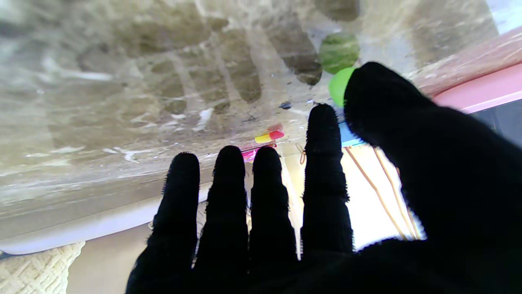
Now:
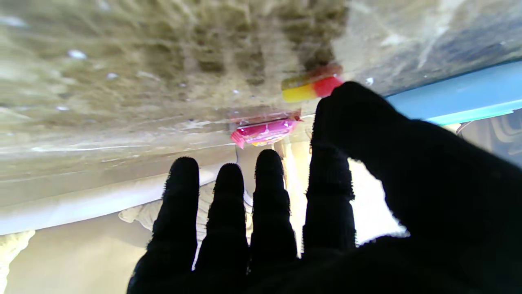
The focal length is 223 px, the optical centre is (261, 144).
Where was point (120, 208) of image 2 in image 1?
[149, 220]
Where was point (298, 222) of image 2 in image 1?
[296, 222]
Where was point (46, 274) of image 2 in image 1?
[95, 275]
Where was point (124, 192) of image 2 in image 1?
[150, 206]
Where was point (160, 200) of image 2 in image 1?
hidden
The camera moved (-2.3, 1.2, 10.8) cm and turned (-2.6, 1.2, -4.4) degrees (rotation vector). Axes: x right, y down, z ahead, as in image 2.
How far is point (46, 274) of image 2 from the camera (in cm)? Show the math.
In image 1: (95, 275)
Lens distortion: too large to triangulate
Depth ~ 36.3 cm
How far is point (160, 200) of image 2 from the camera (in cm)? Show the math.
In image 1: hidden, so can't triangulate
Depth ~ 44.4 cm
